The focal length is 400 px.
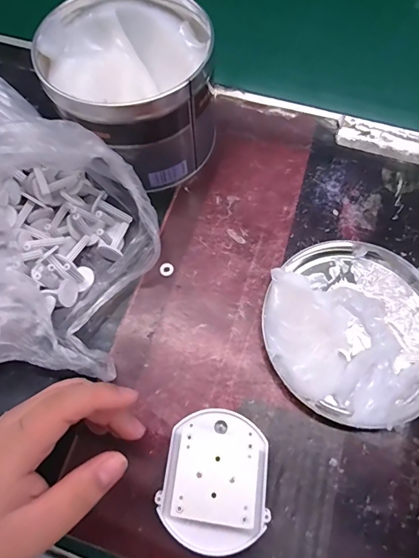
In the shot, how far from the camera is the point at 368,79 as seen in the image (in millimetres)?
904

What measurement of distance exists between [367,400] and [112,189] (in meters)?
0.238

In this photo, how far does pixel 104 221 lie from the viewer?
0.318 metres

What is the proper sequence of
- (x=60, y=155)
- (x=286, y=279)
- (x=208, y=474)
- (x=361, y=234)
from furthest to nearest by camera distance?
(x=361, y=234) → (x=286, y=279) → (x=60, y=155) → (x=208, y=474)

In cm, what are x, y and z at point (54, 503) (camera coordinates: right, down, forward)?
(-7.6, 10.9, 20.5)

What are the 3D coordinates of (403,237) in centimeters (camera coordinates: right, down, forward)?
(15.7, -3.5, 32.0)

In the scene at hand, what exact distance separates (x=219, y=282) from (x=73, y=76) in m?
0.192

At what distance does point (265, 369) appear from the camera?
28.7cm

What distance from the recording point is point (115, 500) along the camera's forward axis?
25.8 cm

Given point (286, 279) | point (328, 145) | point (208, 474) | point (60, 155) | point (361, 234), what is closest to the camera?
point (208, 474)

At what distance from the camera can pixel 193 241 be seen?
32.0 centimetres

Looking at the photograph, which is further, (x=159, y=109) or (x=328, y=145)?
(x=328, y=145)

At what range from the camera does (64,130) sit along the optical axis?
0.800ft

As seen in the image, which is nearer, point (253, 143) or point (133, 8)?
point (133, 8)

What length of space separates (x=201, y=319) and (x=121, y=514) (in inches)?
5.12

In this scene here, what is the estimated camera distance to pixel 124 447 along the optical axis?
0.882 ft

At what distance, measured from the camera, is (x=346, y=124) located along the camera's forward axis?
362mm

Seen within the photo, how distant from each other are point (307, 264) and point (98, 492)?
0.669ft

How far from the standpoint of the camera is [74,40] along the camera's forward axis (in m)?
0.301

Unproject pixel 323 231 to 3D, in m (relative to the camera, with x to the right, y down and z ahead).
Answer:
(0.094, -0.039, 0.324)

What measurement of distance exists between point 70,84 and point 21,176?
78 mm

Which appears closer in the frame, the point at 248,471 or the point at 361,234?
the point at 248,471

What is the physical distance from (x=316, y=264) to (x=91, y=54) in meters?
0.246
